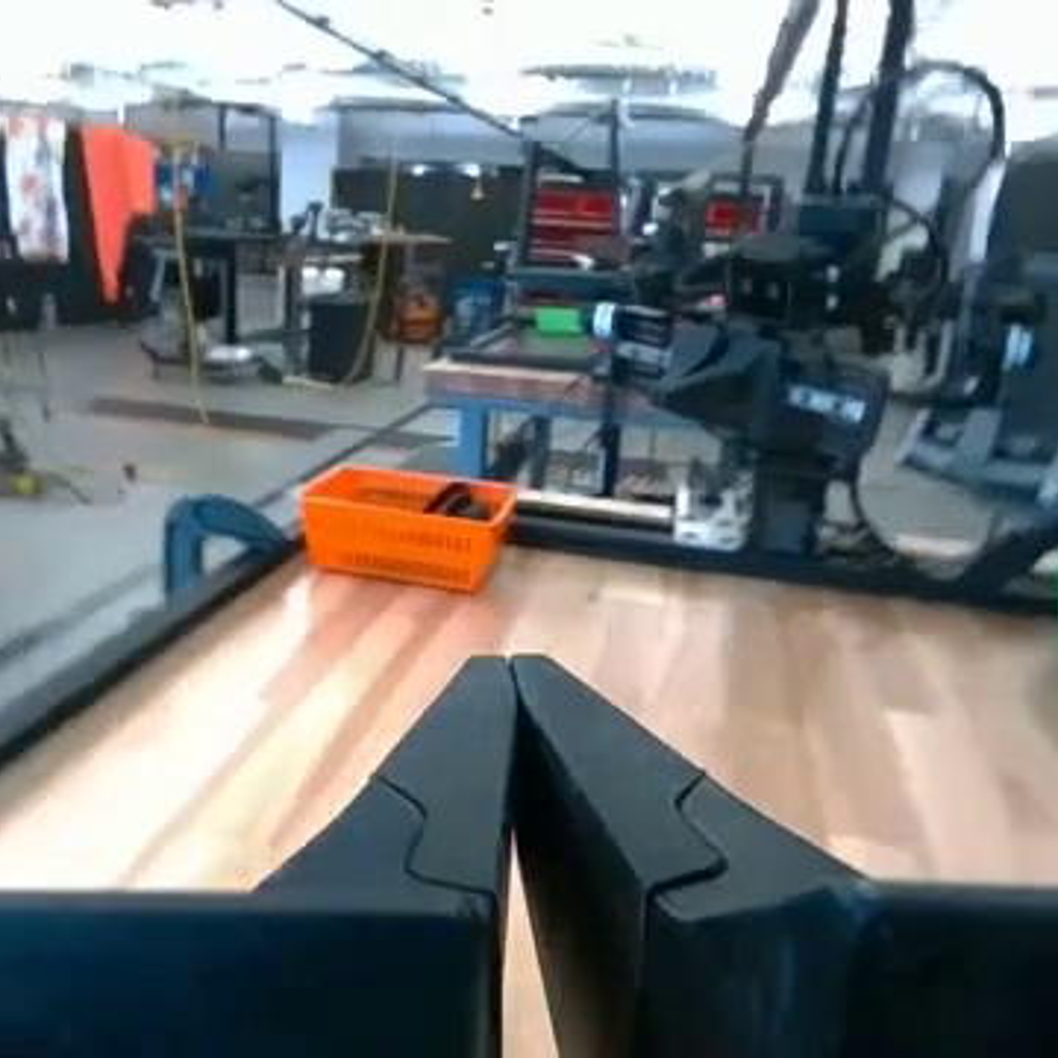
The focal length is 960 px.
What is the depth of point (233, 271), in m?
5.459
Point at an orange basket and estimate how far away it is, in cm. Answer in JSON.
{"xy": [374, 539], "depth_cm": 68.1}
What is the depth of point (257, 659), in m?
0.564
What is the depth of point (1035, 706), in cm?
55.6
